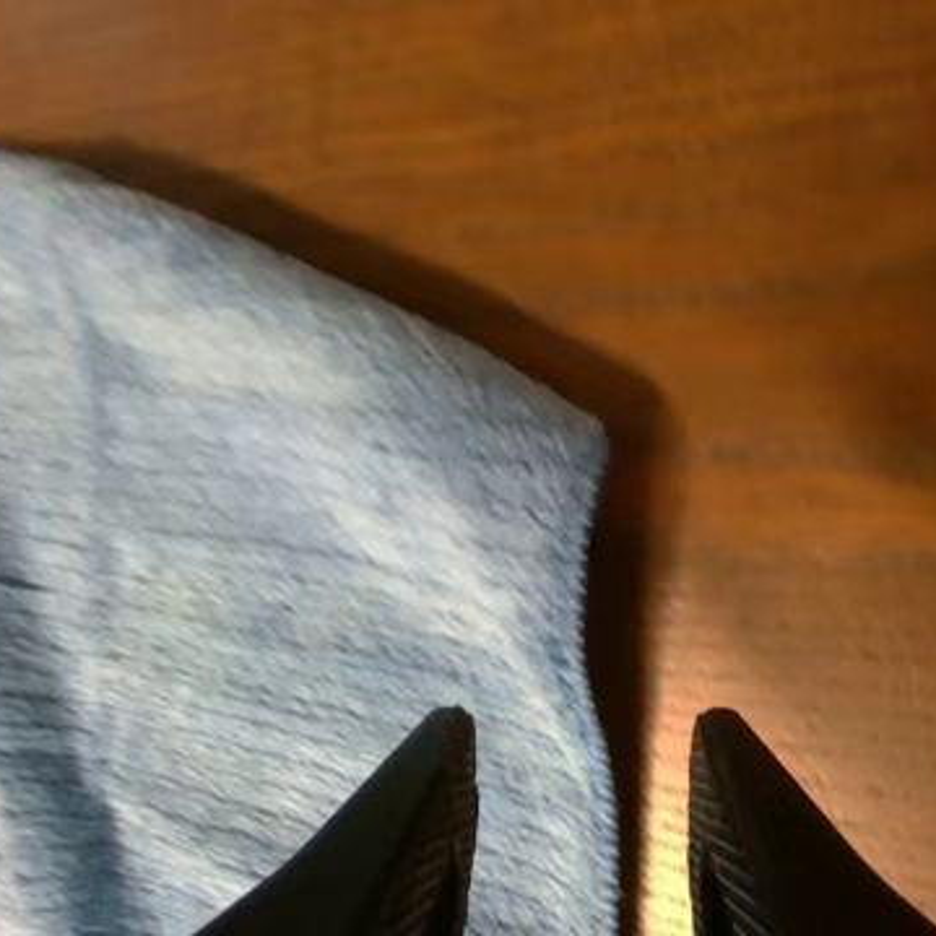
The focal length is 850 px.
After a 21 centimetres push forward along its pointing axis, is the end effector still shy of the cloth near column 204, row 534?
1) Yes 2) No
2)

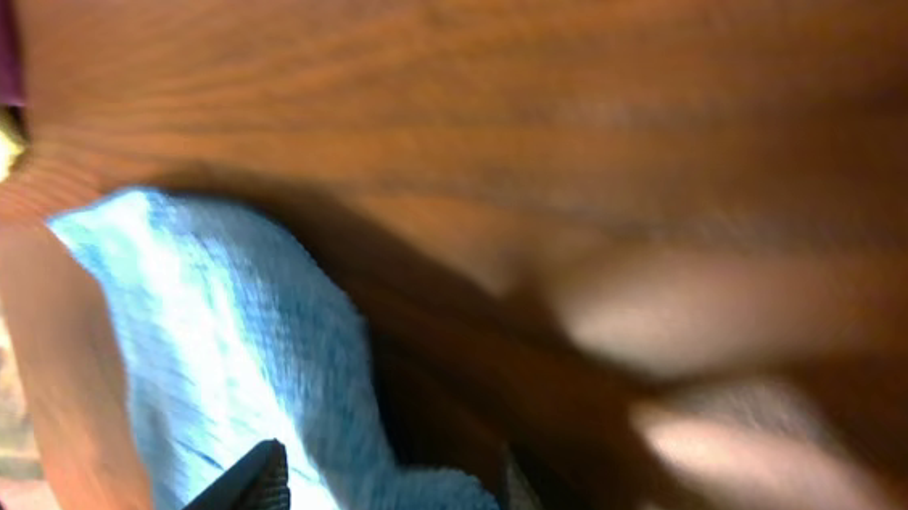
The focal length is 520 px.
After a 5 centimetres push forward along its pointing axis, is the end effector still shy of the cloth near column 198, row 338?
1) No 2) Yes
2)

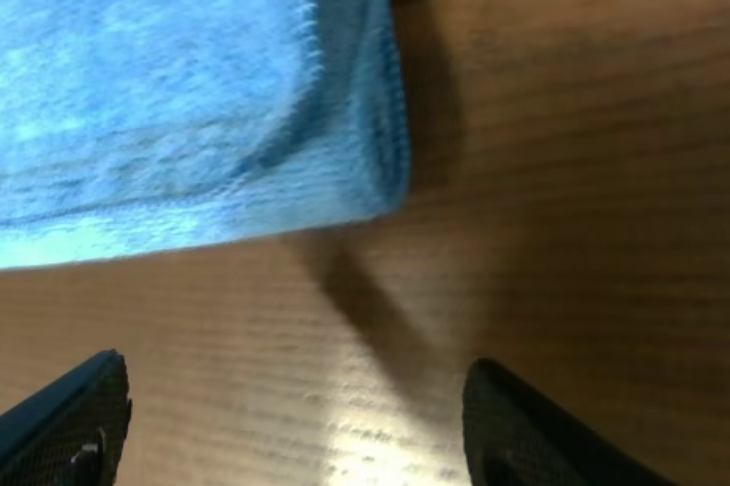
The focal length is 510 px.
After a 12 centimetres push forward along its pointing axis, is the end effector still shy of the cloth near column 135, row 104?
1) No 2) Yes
1)

